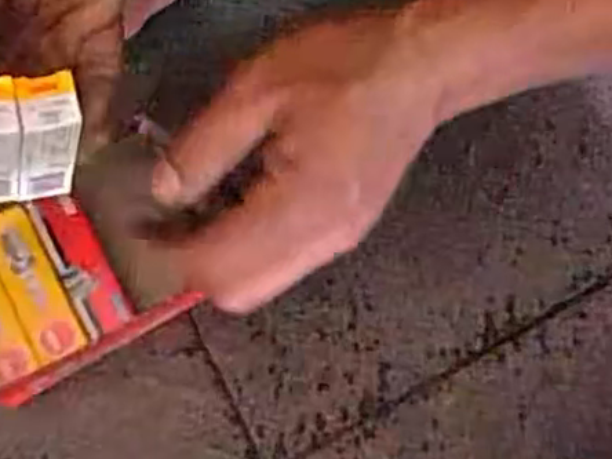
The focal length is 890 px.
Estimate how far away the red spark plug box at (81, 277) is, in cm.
47.3
